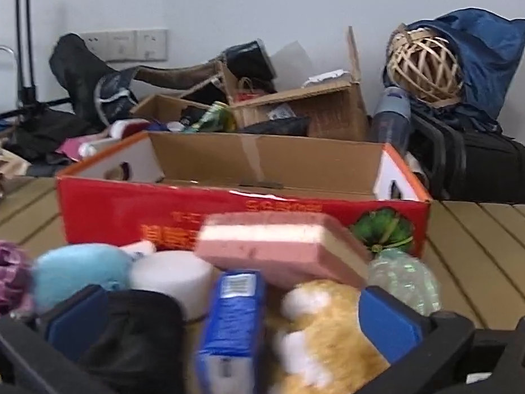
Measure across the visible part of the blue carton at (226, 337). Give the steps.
Physical size ≈ 2.9 cm
Opposite edges: (202, 336), (264, 340)
Apparent size = √((264 - 202)² + (340 - 336)²) = 62 px
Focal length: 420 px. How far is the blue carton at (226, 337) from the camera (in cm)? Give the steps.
Depth = focal length × physical size / apparent size = 420 × 2.9 / 62 = 19.6 cm
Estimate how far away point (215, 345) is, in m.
0.18
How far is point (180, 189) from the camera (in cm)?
35.0
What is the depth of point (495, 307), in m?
0.29
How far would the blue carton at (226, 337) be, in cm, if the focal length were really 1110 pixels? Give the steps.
Depth = focal length × physical size / apparent size = 1110 × 2.9 / 62 = 51.9 cm
